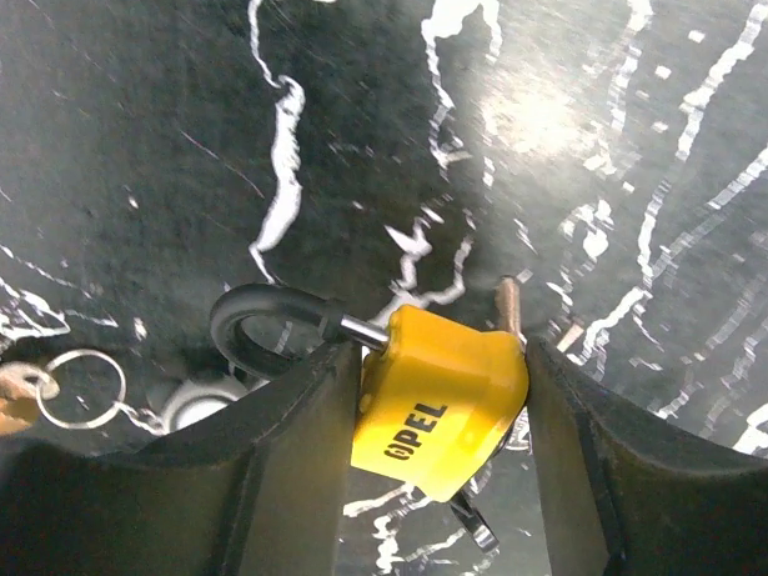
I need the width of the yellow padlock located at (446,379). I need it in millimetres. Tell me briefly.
roughly 39 millimetres

